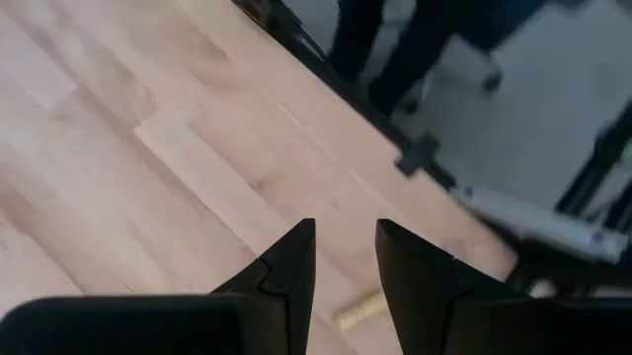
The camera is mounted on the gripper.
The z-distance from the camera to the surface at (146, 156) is 34.5 cm.
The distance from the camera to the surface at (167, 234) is 32.9 cm.
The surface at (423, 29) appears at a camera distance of 42.0 cm.
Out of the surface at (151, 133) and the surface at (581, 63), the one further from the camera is the surface at (581, 63).
